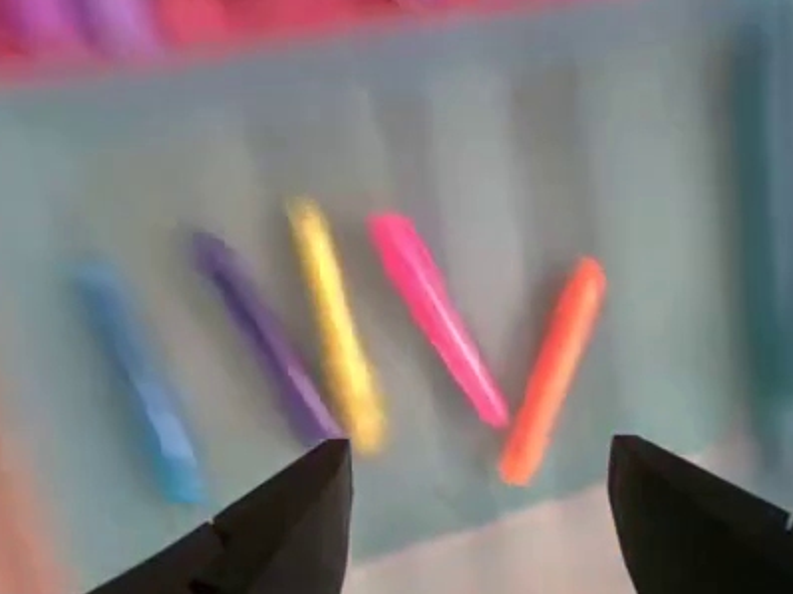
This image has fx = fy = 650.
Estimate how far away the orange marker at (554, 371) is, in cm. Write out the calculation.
Real size ~ 9.1 cm
Opposite edges: (513, 483), (595, 261)
Size in the image = sqrt((595 - 513)**2 + (483 - 261)**2) = 237 px
Depth = focal length * real size / size in the image = 650 * 9.1 / 237 = 25.0 cm
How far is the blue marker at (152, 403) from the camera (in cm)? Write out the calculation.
Real size ~ 8.9 cm
Opposite edges: (89, 257), (194, 501)
Size in the image = sqrt((194 - 89)**2 + (501 - 257)**2) = 266 px
Depth = focal length * real size / size in the image = 650 * 8.9 / 266 = 21.7 cm
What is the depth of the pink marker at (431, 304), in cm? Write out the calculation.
Real size ~ 9.1 cm
Opposite edges: (381, 216), (501, 426)
Size in the image = sqrt((501 - 381)**2 + (426 - 216)**2) = 242 px
Depth = focal length * real size / size in the image = 650 * 9.1 / 242 = 24.4 cm
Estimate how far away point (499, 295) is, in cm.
24.1
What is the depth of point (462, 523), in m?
0.259
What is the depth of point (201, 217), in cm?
20.9
